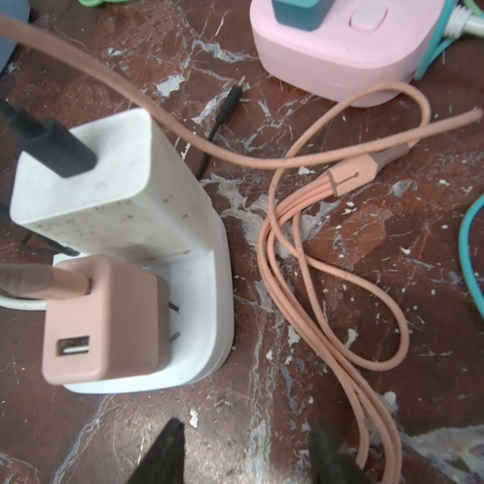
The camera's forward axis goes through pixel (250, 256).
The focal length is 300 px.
1. quick one: x, y, z of the white socket from the camera in millimeters? axes x right, y down, z forward.
(-19, 40, 134)
2. What translation vector, in millimeters, points from the camera to the tall white charger? Axes: x right, y down, z forward.
(-43, -24, 94)
3. In millimeters, what is the displacement from the camera's optical center to the pink plug? Use the axes x right, y down, z forward.
(-46, 19, 97)
